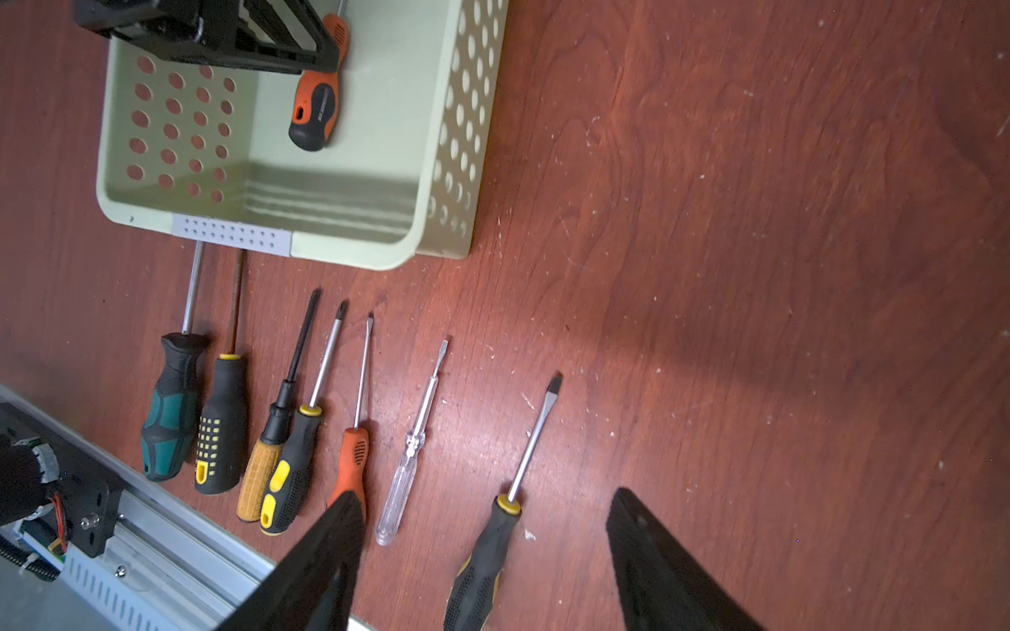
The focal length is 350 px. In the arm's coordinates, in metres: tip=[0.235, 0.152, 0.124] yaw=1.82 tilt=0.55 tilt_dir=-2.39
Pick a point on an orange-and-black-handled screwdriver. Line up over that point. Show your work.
Orange-and-black-handled screwdriver: pixel (317, 95)
Spot straight below the gripper: (550, 409)
Offset right in the image: about -0.149 m
Offset up in the image: about 0.181 m
Image right, in the arm's axes = (cos(yaw), sin(yaw)) = (cos(1.82), sin(1.82)) = (-0.247, 0.969)
Image up, in the arm's axes = (-sin(yaw), cos(yaw)) = (-0.969, -0.247)
Move = offset right * image right + offset up * image up = -0.149 * (-0.247, 0.969) + 0.181 * (-0.969, -0.247) = (-0.139, -0.189) m
Goal = tip + move = (0.235, 0.152) + (-0.139, -0.189) = (0.096, -0.037) m
Length of the move = sqrt((-0.139)^2 + (-0.189)^2) = 0.235 m
Lined up already (within 0.02 m)? 0.235 >= 0.02, so no
